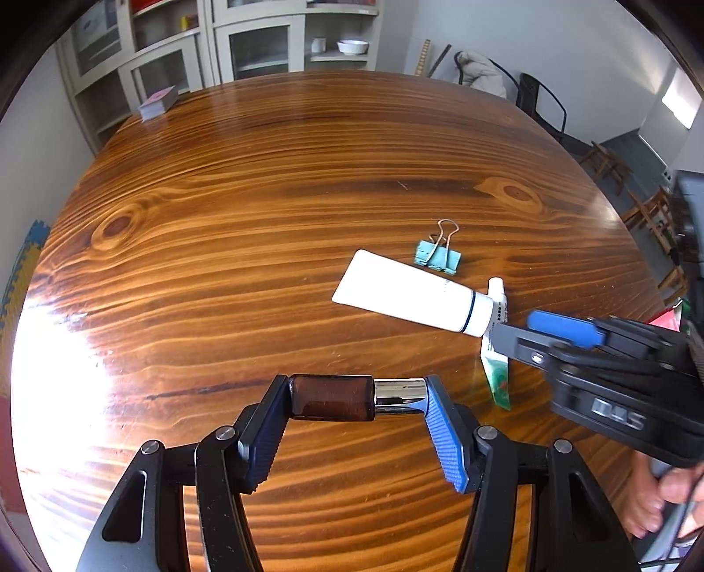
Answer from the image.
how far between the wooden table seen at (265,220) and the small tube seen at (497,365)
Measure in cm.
Looks like 20.0 cm.

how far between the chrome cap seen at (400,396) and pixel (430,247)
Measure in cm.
Looks like 13.0 cm.

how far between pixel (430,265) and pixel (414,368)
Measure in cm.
Looks like 7.8 cm.

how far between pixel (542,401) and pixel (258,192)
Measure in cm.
Looks like 28.4 cm.

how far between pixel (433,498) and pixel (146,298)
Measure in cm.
Looks like 23.7 cm.

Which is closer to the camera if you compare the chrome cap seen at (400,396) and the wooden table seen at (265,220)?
The nearer one is the chrome cap.

